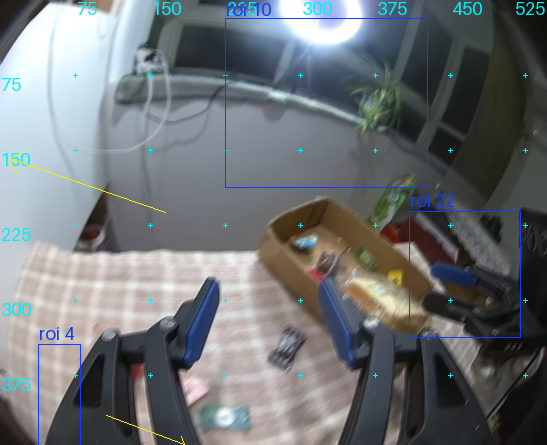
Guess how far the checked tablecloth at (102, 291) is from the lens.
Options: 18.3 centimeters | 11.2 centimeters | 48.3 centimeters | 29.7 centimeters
18.3 centimeters
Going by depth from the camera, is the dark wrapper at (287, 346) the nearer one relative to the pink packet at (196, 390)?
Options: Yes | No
No
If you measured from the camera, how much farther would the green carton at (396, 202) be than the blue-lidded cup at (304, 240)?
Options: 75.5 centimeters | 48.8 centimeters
48.8 centimeters
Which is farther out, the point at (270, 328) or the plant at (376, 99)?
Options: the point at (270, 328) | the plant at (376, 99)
the plant at (376, 99)
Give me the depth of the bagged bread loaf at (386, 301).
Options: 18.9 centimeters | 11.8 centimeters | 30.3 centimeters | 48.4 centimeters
18.9 centimeters
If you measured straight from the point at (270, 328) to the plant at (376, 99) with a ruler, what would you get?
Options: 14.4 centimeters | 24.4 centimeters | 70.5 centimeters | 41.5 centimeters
70.5 centimeters
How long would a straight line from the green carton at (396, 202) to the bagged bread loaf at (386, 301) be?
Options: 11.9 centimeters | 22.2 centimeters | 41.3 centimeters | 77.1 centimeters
77.1 centimeters
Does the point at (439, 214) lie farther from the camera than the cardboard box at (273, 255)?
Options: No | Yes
Yes
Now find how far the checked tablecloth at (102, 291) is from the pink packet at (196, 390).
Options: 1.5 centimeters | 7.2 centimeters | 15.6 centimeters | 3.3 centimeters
15.6 centimeters
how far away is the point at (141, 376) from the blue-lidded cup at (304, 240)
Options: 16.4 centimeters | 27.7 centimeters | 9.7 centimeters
27.7 centimeters
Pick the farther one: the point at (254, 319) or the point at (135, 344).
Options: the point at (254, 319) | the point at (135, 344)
the point at (254, 319)
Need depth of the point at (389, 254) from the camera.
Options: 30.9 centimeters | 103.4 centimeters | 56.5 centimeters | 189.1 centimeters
30.9 centimeters
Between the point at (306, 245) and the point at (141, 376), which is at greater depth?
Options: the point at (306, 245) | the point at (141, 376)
the point at (306, 245)
